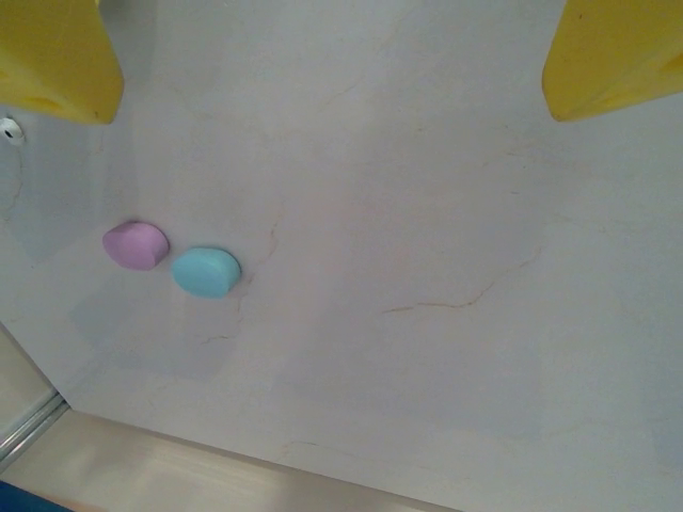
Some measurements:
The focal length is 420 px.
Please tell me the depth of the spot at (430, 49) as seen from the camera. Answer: 21.8 cm.
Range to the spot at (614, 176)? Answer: 21.9 cm.
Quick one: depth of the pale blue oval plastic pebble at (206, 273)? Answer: 34.7 cm.
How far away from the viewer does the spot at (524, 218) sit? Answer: 24.9 cm.
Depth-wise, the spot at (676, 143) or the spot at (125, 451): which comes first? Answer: The spot at (676, 143).
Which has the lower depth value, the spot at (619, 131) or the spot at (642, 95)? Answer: The spot at (642, 95).
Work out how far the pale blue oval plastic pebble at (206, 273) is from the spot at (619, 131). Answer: 29.7 cm.
